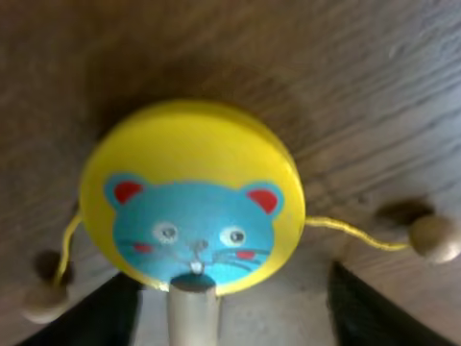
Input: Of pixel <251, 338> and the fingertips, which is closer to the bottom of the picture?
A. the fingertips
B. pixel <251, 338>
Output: B. pixel <251, 338>
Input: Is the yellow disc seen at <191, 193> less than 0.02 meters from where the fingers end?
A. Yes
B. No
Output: B. No
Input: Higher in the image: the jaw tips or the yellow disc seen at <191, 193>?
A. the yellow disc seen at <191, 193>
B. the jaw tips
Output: A. the yellow disc seen at <191, 193>
